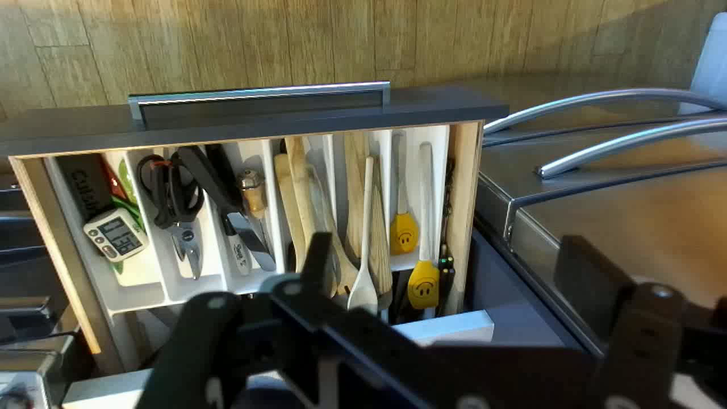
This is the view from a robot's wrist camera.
### How far away does the timer at column 116, row 236 sit from the point where this was shot? Round it.
0.63 metres

### Depth estimate for the knife at column 209, row 177, please. Round it.
0.58 metres

### What distance is the spot at column 537, row 86 from the camera at? Round it.
1.59 metres

### depth from camera for the spot at column 702, row 76
Round it.
1.74 metres

